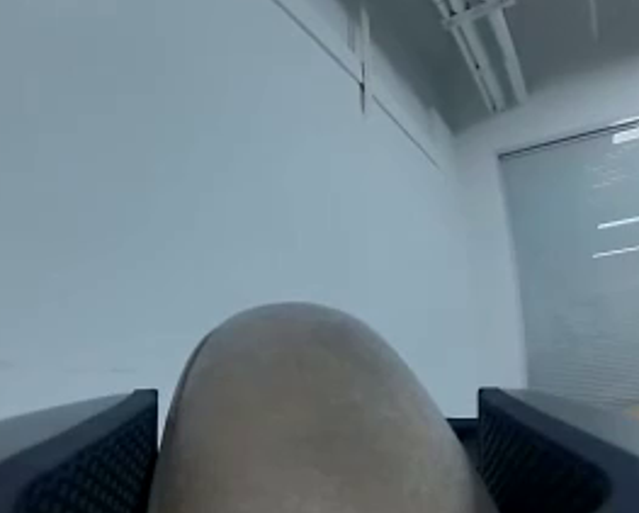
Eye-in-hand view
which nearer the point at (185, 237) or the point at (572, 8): the point at (185, 237)
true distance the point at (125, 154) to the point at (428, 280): 4.3 ft
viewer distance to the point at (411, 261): 4.8 ft
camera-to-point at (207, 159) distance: 2.4 ft
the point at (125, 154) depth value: 1.9 ft
